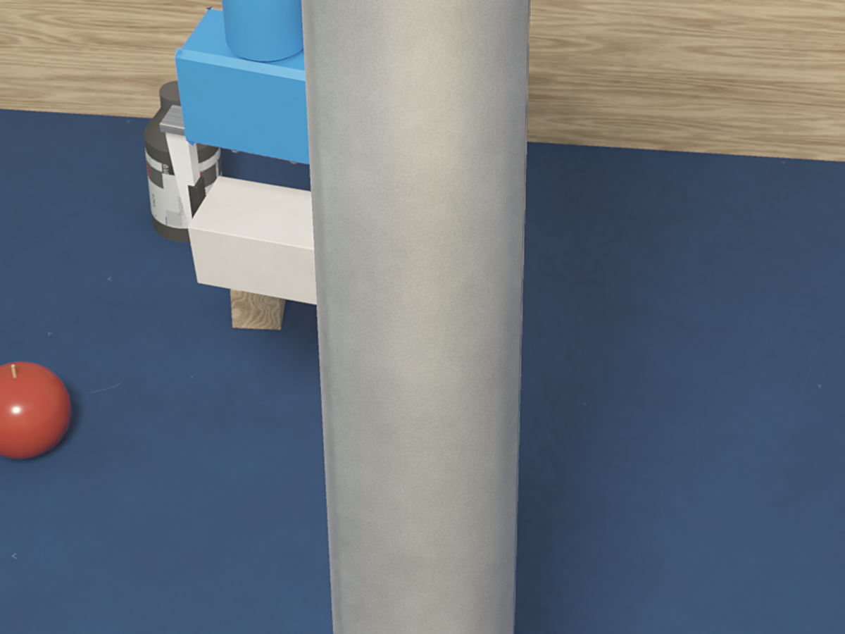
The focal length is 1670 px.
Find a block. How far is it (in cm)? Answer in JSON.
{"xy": [255, 239], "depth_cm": 94.8}
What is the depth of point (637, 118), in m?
1.488
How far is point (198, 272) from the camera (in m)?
0.981
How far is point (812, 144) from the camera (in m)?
1.492
